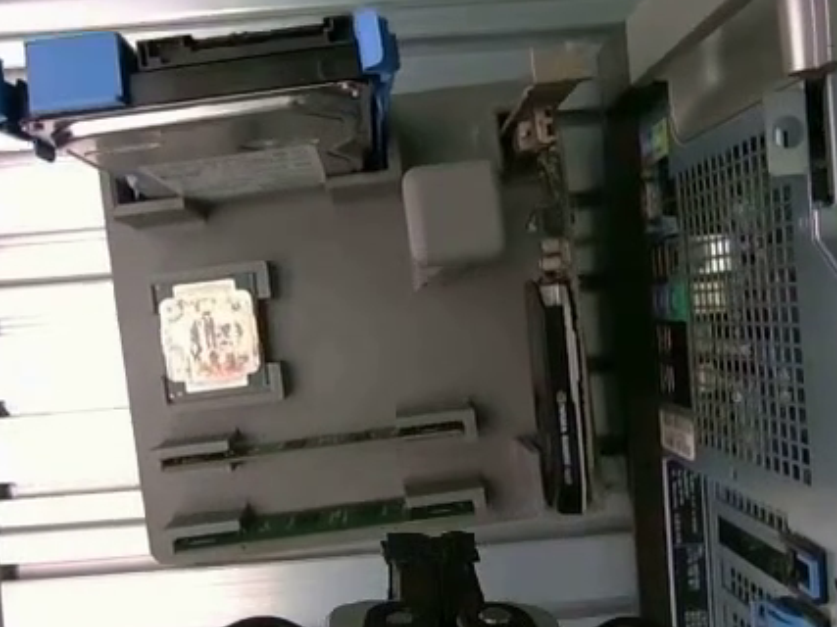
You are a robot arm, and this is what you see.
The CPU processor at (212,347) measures 4.5cm across.
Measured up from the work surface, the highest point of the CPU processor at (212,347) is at 2.1cm.
